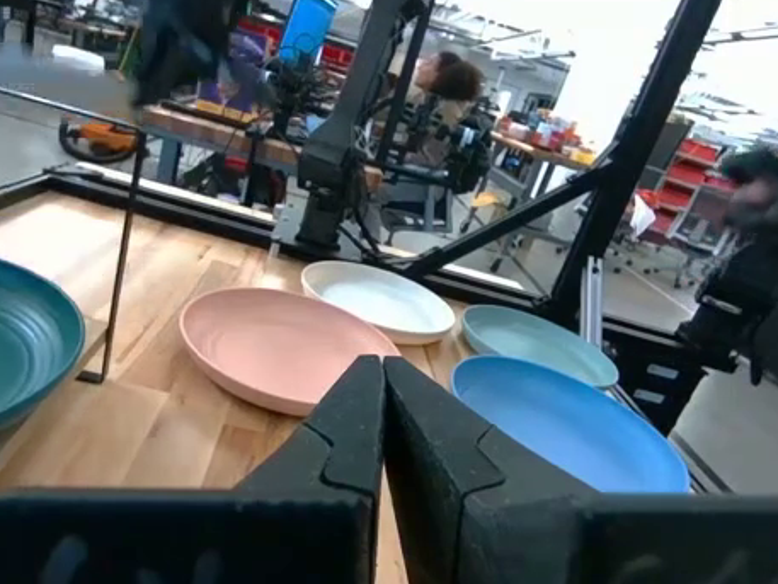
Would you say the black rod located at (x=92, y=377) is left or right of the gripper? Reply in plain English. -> The lateral correction needed for the black rod located at (x=92, y=377) is to the left.
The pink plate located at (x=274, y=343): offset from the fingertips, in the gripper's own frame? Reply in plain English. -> In the end effector's own frame, reaching the pink plate located at (x=274, y=343) takes a move of 71mm left, 177mm down and 382mm forward.
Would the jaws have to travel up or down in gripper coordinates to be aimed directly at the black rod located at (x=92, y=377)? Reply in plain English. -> To aim directly at the black rod located at (x=92, y=377), the end effector must shift, in its own frame, down.
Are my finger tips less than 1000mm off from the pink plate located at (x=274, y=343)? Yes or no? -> yes
